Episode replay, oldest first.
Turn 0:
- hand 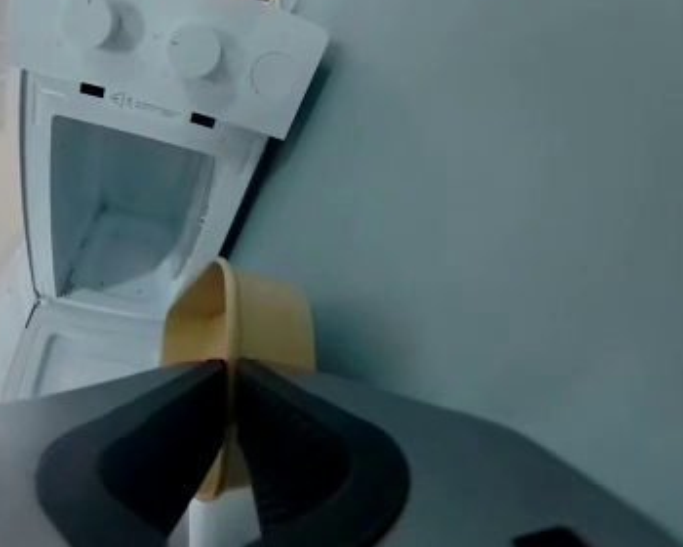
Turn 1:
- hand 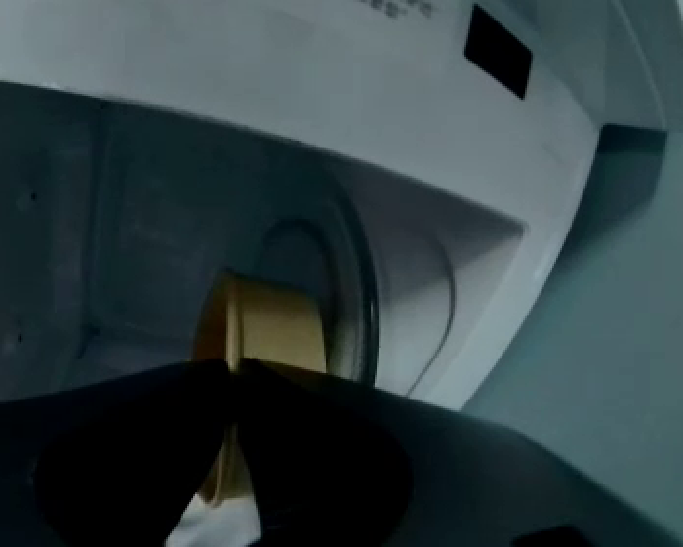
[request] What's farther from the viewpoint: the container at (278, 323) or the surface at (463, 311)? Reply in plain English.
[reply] Given the container at (278, 323) and the surface at (463, 311), the farther one from the lens is the container at (278, 323).
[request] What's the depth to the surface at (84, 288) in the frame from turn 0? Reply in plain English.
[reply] Relative to the camera, the surface at (84, 288) in the frame from turn 0 sits at a depth of 33.7 centimeters.
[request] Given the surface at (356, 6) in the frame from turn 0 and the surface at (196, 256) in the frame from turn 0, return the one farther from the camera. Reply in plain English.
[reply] Of the surface at (356, 6) in the frame from turn 0 and the surface at (196, 256) in the frame from turn 0, the more distant from the viewpoint is the surface at (196, 256) in the frame from turn 0.
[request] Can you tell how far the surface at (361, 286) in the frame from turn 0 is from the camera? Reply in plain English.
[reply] The depth at the surface at (361, 286) in the frame from turn 0 is 17.0 centimeters.
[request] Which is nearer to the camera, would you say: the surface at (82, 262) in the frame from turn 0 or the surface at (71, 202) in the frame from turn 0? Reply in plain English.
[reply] Looking at the surface at (82, 262) in the frame from turn 0 and the surface at (71, 202) in the frame from turn 0, the camera sits closer to the surface at (71, 202) in the frame from turn 0.
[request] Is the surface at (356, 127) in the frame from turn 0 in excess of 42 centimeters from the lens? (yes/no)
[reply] no
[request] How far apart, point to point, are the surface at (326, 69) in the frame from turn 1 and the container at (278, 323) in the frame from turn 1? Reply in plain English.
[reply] A string stretched from the surface at (326, 69) in the frame from turn 1 to the container at (278, 323) in the frame from turn 1 would measure 10.5 centimeters.
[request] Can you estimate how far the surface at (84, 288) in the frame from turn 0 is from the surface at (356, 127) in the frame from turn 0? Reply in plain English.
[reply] The actual distance between the surface at (356, 127) in the frame from turn 0 and the surface at (84, 288) in the frame from turn 0 is close to 43.9 centimeters.
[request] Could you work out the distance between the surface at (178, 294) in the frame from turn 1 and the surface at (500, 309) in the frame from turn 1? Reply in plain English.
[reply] From the surface at (178, 294) in the frame from turn 1 to the surface at (500, 309) in the frame from turn 1 it is 32.7 centimeters.
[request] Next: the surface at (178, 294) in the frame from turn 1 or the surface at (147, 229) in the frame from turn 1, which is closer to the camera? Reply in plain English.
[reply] For the surface at (178, 294) in the frame from turn 1 versus the surface at (147, 229) in the frame from turn 1, closer to the camera is the surface at (147, 229) in the frame from turn 1.
